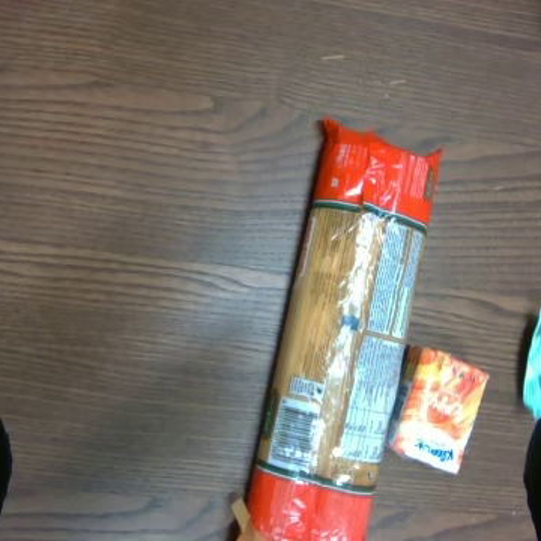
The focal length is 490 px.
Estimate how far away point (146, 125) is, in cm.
35.1
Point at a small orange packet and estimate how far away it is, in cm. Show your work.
Position in the image: (444, 383)
Endpoints: (418, 458), (451, 355)
Span in pixels = sqrt((451 - 418)**2 + (458 - 355)**2) = 108 px
True span ~ 7.2 cm
Depth = focal length * true span / span in pixels = 490 * 7.2 / 108 = 32.7 cm
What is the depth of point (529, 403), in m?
0.367
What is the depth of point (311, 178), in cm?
36.2
